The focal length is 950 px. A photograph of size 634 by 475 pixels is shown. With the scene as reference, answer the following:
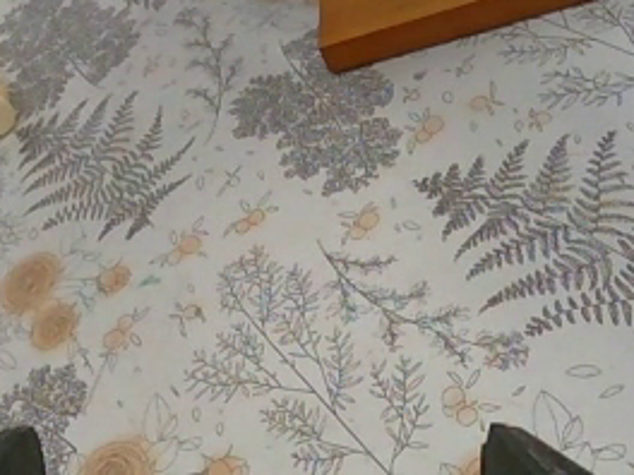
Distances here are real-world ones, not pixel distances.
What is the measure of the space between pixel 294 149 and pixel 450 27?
0.098m

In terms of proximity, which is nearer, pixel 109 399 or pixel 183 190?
pixel 109 399

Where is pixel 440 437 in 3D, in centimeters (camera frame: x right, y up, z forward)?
(4.7, -7.7, 35.7)

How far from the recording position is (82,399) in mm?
438

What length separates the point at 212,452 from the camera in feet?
1.286

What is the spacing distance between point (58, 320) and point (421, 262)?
0.627 ft

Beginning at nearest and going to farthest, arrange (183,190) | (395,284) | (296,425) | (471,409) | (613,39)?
(471,409)
(296,425)
(395,284)
(613,39)
(183,190)

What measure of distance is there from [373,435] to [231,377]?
0.248 ft

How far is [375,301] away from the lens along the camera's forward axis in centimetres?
40.9

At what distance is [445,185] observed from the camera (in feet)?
1.426

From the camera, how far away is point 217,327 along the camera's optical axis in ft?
1.421

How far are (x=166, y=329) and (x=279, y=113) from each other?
13.7cm

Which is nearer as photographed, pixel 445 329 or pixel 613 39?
pixel 445 329

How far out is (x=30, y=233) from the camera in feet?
1.738

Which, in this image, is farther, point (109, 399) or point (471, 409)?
point (109, 399)

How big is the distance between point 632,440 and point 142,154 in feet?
1.033

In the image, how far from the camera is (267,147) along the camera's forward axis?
497mm

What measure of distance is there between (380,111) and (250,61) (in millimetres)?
103

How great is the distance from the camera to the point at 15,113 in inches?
23.64

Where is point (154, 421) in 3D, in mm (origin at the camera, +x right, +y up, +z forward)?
(-73, -82, 414)

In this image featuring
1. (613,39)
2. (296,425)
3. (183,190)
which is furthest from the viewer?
(183,190)

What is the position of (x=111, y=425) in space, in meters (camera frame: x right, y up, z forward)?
(-0.094, -0.086, 0.421)

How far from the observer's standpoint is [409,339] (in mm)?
390
